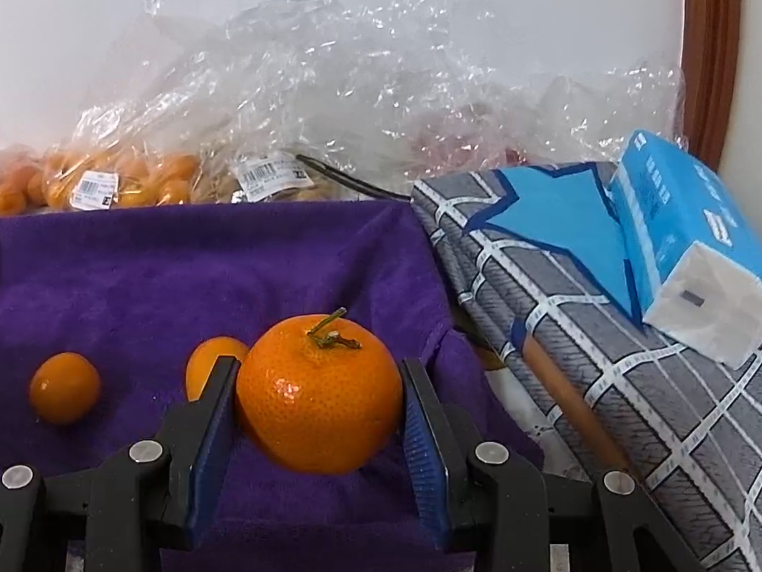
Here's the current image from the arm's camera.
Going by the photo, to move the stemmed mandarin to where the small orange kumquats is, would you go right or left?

left

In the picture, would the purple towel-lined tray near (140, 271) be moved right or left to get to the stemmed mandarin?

right

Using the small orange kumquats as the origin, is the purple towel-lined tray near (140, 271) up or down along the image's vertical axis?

up

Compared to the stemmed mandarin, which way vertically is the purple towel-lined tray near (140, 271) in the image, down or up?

up

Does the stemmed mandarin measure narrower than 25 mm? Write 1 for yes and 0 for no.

0

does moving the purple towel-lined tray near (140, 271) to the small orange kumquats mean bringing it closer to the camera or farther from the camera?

closer

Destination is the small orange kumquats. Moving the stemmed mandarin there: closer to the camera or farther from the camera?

farther

